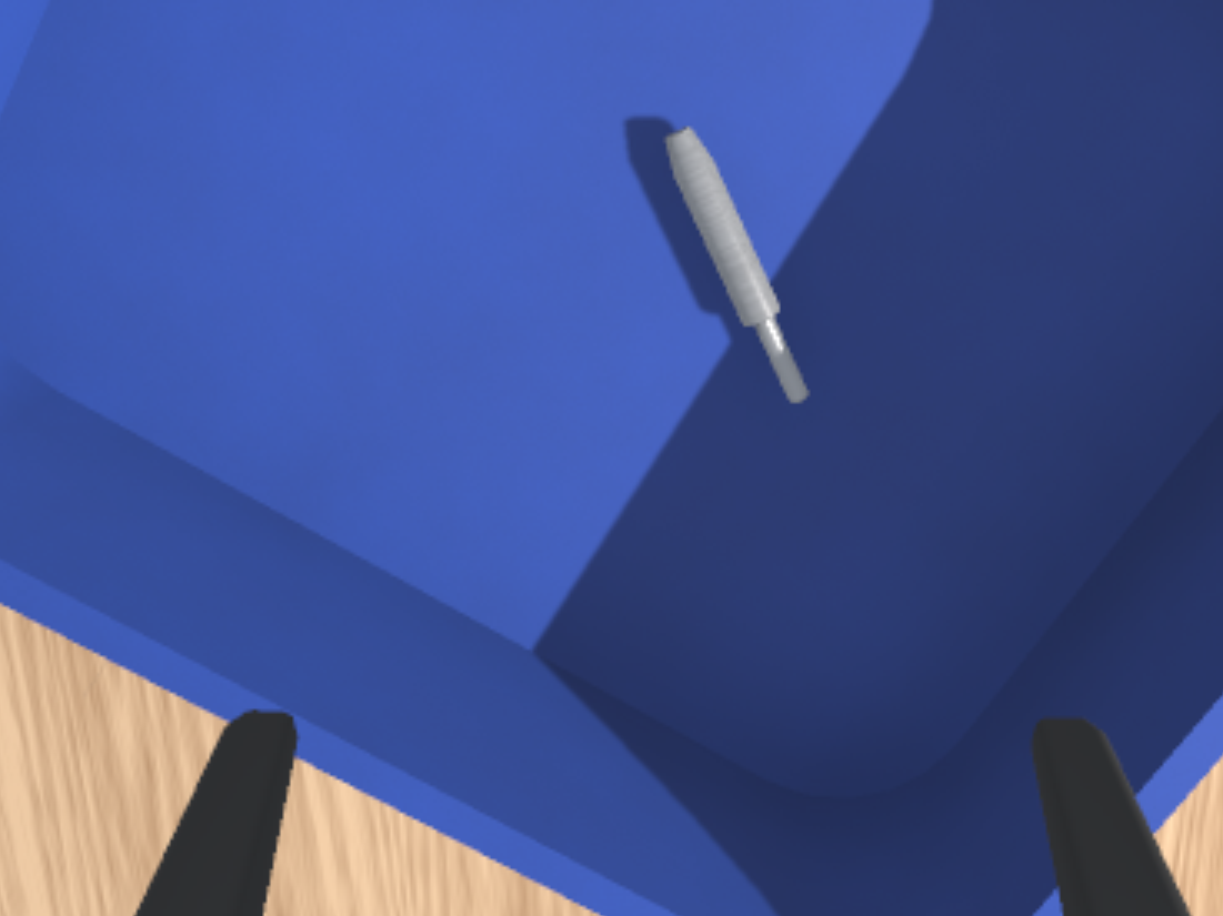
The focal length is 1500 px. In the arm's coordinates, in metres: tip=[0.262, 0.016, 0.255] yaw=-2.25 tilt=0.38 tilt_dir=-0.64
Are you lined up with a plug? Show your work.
Plug: at (731, 251)
Going straight down, the gripper lands at: (674, 289)
Gap right in the image ~ 0.010 m
Gap up in the image ~ 0.008 m
Image right, in the arm's axes = (cos(yaw), sin(yaw)) = (cos(-2.25), sin(-2.25)) = (-0.628, -0.778)
Image up, in the arm's axes = (-sin(yaw), cos(yaw)) = (0.778, -0.628)
Move = gap right * image right + gap up * image up = 0.010 * (-0.628, -0.778) + 0.008 * (0.778, -0.628) = (0.000, -0.013) m
New position = tip + move = (0.262, 0.016) + (0.000, -0.013) = (0.262, 0.003) m
Length of the move = sqrt(0.000**2 + (-0.013)**2) = 0.013 m
Lined up (within 0.02 m)? 0.013 < 0.02, so yes
